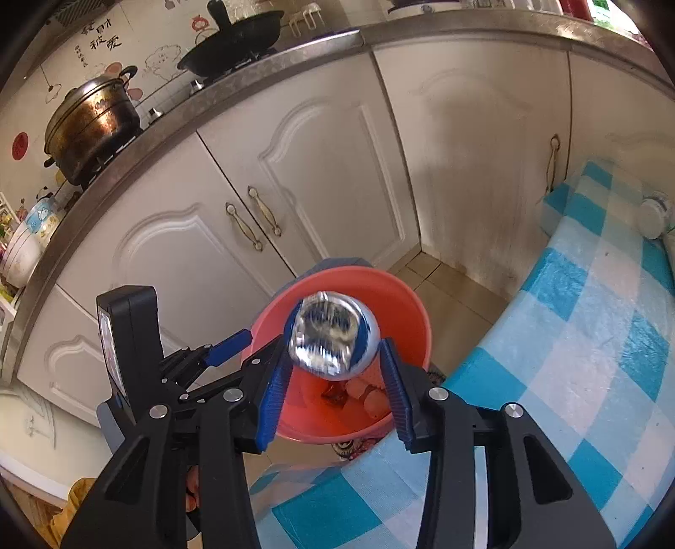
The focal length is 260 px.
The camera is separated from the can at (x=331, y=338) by 103 mm.
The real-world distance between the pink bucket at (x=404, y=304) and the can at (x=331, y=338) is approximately 207 mm.
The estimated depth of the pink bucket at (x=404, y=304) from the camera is 295 mm.
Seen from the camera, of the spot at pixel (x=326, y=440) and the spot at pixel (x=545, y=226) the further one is the spot at pixel (x=545, y=226).
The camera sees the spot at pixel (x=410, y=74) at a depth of 399 mm.
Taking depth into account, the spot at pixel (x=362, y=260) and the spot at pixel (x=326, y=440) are 284 mm apart.
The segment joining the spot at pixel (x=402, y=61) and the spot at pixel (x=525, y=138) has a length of 289 mm.
